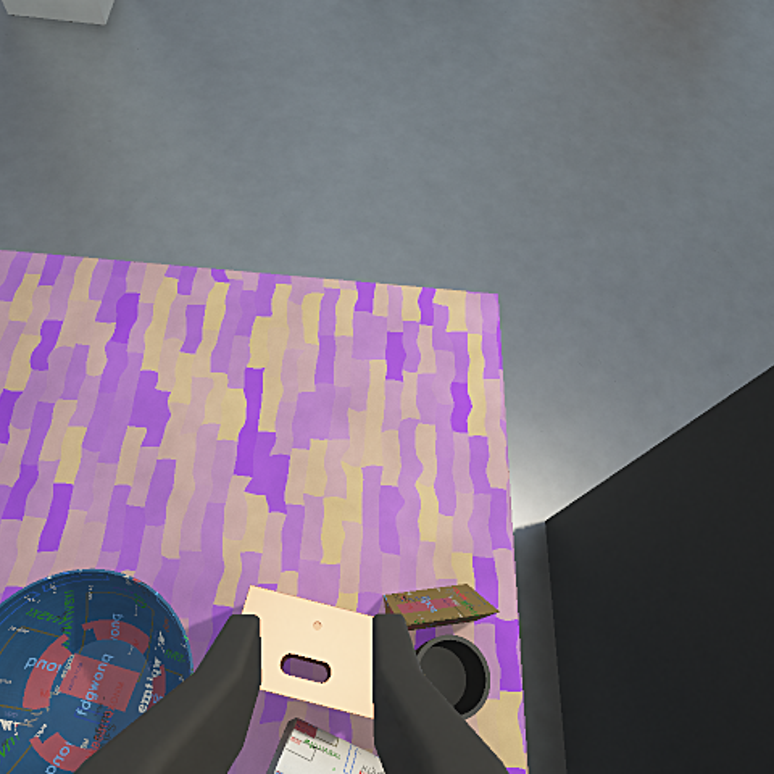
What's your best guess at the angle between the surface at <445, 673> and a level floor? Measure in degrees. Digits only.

0

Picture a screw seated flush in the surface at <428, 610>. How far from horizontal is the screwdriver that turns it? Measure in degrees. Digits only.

22

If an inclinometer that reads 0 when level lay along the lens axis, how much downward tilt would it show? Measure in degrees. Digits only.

63

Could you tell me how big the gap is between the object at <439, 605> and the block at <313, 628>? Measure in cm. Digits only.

0.4

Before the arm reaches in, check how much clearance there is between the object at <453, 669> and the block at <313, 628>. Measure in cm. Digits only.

1.9

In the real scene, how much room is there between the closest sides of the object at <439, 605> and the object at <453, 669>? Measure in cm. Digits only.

0.8

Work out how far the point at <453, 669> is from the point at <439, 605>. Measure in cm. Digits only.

5.5

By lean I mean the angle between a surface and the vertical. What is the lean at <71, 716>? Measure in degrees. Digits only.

90

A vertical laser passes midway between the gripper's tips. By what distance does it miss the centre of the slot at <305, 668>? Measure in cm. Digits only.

0.3

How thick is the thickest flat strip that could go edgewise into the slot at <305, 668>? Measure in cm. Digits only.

1.2

